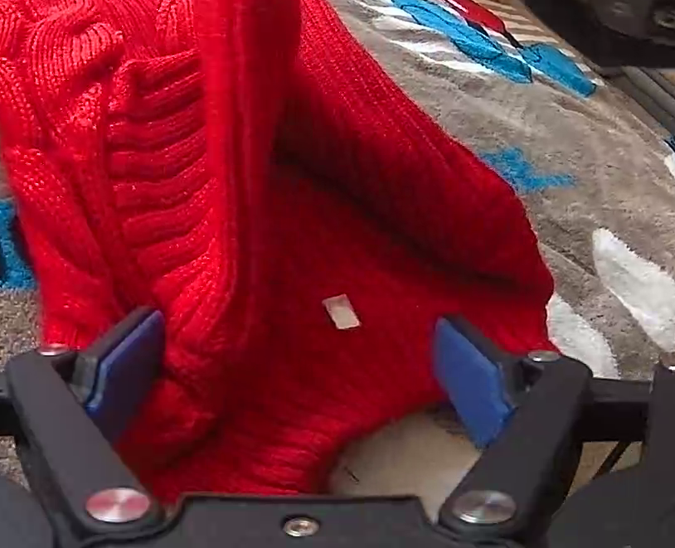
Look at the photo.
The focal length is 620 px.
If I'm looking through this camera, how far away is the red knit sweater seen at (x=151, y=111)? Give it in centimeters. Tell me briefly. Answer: Looking through the camera, the red knit sweater seen at (x=151, y=111) is about 18.1 cm away.
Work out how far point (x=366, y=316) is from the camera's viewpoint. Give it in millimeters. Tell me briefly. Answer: The distance from the camera to point (x=366, y=316) is 185 mm.
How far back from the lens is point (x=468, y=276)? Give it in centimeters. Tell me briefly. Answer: Point (x=468, y=276) sits 22.3 cm from the camera.
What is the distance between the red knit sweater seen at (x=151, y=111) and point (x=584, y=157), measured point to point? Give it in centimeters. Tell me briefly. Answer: The Euclidean distance from the red knit sweater seen at (x=151, y=111) to point (x=584, y=157) measures 30.6 cm.
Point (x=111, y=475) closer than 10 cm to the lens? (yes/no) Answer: Yes
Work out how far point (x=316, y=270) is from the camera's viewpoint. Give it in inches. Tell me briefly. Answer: From the lens, point (x=316, y=270) is about 7.5 in away.
